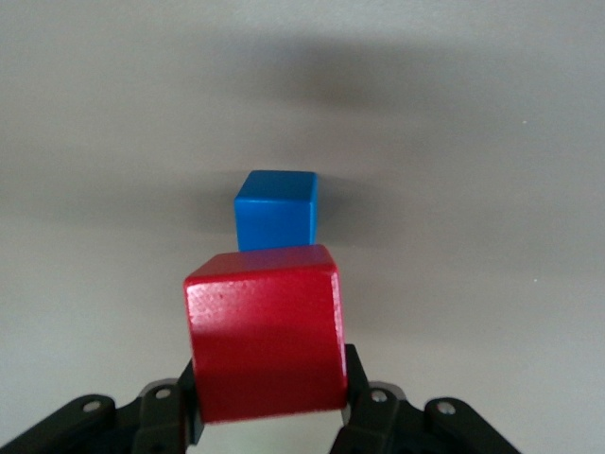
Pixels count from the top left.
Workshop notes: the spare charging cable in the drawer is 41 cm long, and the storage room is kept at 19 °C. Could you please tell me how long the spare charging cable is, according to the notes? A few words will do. 41 cm long
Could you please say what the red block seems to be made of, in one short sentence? It seems to be made of painted wood or plastic.
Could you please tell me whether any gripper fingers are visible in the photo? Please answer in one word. Yes
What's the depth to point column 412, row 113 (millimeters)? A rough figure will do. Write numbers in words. Two hundred thirty-eight millimetres.
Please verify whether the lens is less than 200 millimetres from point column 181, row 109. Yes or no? No.
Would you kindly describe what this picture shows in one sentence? A black gripper holds a red block in front of a smaller-looking blue cube, above a plain light grey surface.
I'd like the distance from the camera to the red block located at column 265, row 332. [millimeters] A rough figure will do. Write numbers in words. One hundred twenty millimetres.
